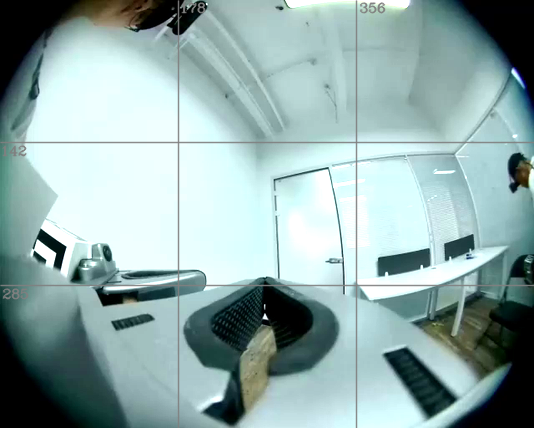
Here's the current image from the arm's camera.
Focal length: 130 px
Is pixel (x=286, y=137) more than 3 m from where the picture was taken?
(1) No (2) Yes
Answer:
(1) No
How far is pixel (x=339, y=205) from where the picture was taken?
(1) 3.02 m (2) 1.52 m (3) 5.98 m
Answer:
(2) 1.52 m
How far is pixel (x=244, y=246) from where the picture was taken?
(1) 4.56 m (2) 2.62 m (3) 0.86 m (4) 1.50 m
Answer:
(4) 1.50 m
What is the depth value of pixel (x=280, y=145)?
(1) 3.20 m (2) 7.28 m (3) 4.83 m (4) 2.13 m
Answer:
(4) 2.13 m
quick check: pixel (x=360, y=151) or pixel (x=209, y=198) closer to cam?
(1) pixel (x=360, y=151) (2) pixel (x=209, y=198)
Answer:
(2) pixel (x=209, y=198)
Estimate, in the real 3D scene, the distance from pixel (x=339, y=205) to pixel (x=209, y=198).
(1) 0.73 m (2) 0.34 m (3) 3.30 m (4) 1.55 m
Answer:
(4) 1.55 m
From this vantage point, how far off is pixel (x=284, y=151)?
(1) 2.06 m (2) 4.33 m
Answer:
(1) 2.06 m
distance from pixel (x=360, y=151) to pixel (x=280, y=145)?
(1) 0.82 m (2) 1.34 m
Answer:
(2) 1.34 m
